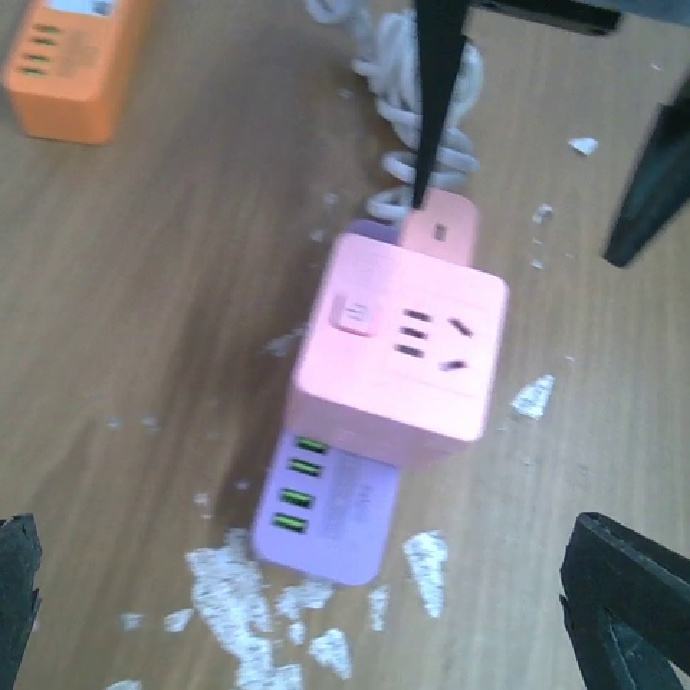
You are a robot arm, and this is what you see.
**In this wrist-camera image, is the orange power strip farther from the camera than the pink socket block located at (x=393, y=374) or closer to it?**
farther

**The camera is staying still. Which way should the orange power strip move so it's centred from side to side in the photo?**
right

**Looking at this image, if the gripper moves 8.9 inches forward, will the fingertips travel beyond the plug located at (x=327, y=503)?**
Yes

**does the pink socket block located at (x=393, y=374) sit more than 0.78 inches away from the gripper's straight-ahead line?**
Yes

